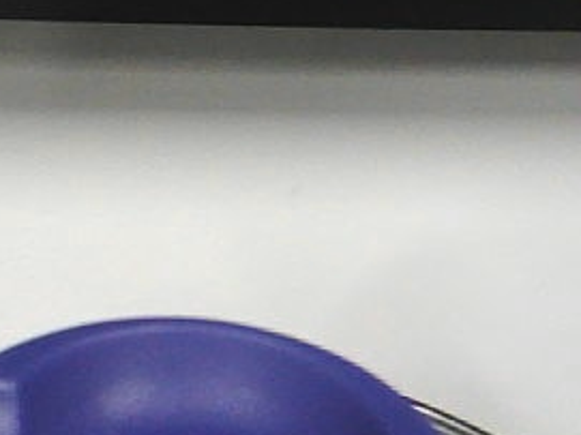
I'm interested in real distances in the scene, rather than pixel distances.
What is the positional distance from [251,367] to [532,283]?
0.327 metres

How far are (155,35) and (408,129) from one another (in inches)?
4.05

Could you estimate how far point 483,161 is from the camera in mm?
421

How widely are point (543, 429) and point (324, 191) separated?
14.6cm

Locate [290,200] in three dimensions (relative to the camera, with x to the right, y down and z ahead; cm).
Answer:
(0.0, -0.7, 41.4)

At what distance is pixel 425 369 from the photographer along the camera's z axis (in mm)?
445

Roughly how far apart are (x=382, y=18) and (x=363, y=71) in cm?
7.0

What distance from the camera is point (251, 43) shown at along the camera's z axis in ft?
1.286

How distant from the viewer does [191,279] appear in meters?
0.417

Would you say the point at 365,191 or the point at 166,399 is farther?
the point at 365,191

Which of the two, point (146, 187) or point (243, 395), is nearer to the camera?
point (243, 395)

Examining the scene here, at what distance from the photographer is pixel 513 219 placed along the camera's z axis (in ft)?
1.412

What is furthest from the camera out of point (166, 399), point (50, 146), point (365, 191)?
point (365, 191)

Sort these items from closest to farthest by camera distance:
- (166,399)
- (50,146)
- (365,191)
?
(166,399)
(50,146)
(365,191)

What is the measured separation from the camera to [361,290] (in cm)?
43.0

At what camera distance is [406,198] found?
0.421 meters

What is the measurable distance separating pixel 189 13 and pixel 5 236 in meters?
0.131

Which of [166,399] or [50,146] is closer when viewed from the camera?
[166,399]

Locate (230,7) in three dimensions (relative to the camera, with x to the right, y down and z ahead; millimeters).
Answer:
(-18, -63, 320)

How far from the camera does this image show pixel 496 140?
0.419 m

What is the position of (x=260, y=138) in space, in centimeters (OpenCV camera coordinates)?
(-1.2, -3.0, 40.4)

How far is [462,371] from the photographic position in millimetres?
448

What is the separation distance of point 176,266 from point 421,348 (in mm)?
108
